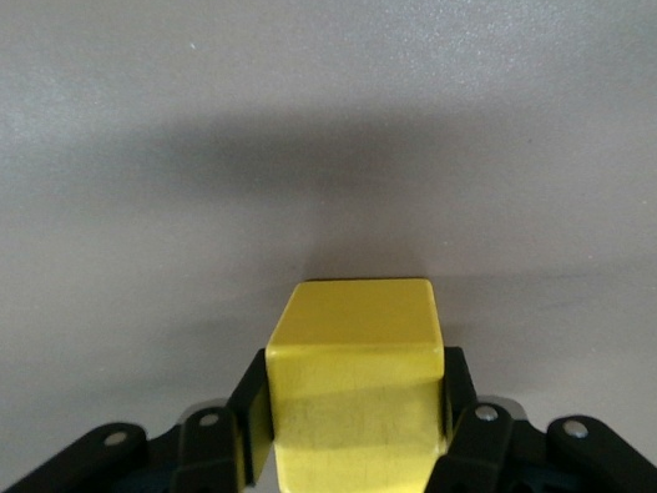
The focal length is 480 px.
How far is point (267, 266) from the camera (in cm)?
17.8
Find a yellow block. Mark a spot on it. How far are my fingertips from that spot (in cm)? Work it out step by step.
Where the fingertips would meet: at (360, 371), depth ~ 16.4 cm
Yellow block: at (354, 348), depth ~ 13.3 cm
Ahead = object depth - fingertip depth = 13.3 - 16.4 = -3.1 cm
Right of the fingertips ~ 0.1 cm
Down from the fingertips ~ -1.7 cm
Distance = sqrt(ahead**2 + right**2 + down**2) = sqrt((-3.1)**2 + 0.1**2 + (-1.7)**2) = 3.5 cm
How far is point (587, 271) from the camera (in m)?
0.18
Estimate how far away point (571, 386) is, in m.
0.19
